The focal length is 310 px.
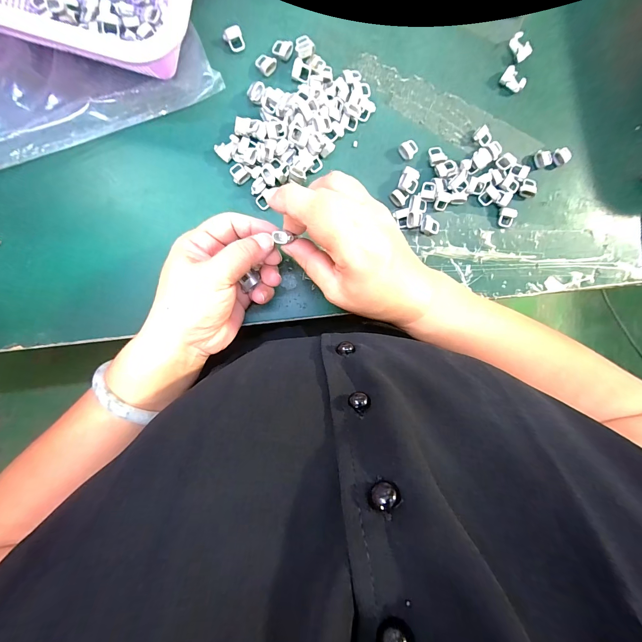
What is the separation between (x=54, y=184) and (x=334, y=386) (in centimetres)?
30.1

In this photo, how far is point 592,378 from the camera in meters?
0.232

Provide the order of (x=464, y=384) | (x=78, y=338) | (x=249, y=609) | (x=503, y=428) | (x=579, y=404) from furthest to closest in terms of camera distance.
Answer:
(x=78, y=338) > (x=579, y=404) > (x=464, y=384) > (x=503, y=428) > (x=249, y=609)

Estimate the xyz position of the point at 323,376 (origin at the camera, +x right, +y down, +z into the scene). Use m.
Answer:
(0.001, 0.031, 0.173)

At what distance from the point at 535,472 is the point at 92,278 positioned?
340 millimetres

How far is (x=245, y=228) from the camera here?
0.230 meters

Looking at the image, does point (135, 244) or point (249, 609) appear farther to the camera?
point (135, 244)

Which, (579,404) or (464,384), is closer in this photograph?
(464,384)

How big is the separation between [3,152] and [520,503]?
1.394 ft

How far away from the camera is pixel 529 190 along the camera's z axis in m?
0.294

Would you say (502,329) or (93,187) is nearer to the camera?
(502,329)

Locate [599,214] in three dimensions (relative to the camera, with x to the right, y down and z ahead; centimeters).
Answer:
(27.3, -10.5, 30.3)

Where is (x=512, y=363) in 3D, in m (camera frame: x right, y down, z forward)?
(0.144, 0.032, 0.232)

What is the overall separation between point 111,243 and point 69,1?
0.628ft

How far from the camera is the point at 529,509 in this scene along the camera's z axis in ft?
0.403

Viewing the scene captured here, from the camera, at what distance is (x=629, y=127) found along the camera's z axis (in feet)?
1.003

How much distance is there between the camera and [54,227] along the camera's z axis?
0.268m

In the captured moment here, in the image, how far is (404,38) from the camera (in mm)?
286

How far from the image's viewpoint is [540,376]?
232mm

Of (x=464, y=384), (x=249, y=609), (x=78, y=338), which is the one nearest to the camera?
(x=249, y=609)

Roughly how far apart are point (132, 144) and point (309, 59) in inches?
6.80

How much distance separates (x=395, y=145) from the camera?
0.950 ft

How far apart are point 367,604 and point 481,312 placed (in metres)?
0.199
